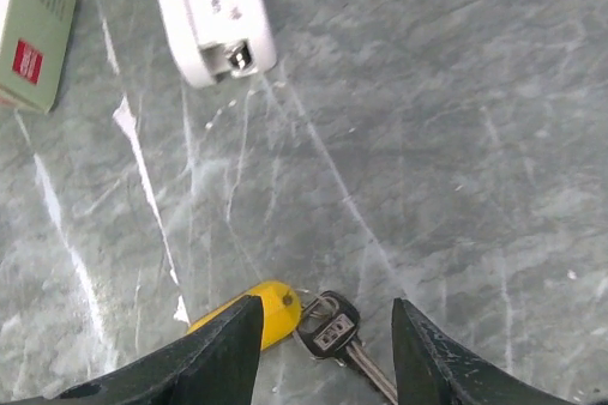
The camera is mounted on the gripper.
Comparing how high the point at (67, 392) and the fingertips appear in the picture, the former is lower.
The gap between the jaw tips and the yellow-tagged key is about 3.4 cm.
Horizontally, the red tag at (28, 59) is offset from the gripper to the left.
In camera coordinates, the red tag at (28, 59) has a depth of 17.4 cm.
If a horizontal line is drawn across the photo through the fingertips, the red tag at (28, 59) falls above it.
